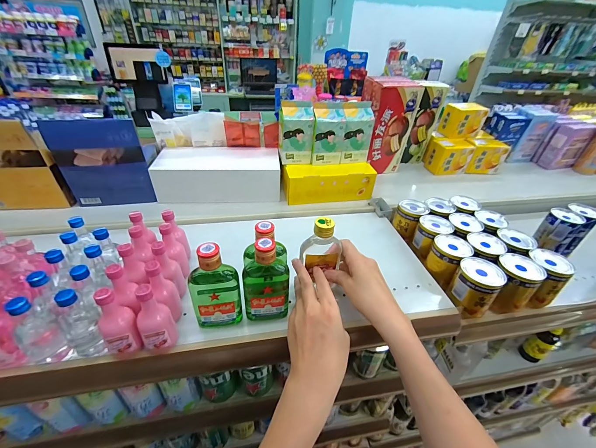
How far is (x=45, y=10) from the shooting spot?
1712 mm

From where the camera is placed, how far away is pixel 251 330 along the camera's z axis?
0.420m

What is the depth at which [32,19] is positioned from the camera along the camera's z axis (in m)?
1.690

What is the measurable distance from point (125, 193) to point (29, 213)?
18.7 centimetres

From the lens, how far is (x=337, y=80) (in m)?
2.321

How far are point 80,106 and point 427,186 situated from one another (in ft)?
8.075

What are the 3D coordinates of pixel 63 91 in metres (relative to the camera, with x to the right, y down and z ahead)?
(-1.667, -0.938, 1.924)

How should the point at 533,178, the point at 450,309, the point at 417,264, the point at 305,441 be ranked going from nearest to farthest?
1. the point at 305,441
2. the point at 450,309
3. the point at 417,264
4. the point at 533,178

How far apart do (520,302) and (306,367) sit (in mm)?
391

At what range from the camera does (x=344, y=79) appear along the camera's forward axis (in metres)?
2.302

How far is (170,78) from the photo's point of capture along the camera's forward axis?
6.620 ft

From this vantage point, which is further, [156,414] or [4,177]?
[4,177]

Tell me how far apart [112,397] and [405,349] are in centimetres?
44.5

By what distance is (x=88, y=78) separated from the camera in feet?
6.177

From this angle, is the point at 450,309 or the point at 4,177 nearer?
the point at 450,309

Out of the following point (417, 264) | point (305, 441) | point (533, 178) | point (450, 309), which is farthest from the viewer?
point (533, 178)

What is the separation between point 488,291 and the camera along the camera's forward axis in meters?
0.411

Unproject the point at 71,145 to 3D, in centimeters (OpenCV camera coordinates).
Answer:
(-44.3, -15.4, 53.1)

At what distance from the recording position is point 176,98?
2023 mm

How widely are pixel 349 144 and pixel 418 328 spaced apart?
42.7cm

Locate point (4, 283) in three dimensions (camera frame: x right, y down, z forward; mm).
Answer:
(-360, 73, 332)

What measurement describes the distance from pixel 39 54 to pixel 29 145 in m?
1.969

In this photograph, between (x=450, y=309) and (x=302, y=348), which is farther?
(x=450, y=309)
